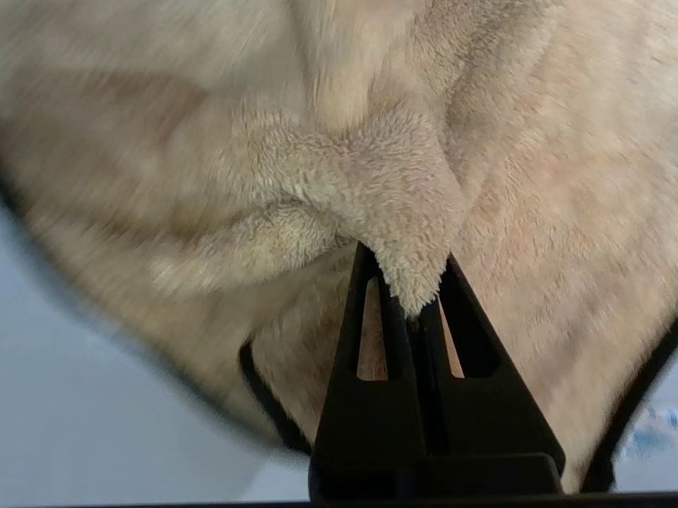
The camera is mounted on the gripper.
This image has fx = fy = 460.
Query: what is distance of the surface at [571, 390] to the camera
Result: ~5.7in
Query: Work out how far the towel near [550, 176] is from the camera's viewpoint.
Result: ~5.3in
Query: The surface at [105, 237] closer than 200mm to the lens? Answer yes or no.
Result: yes
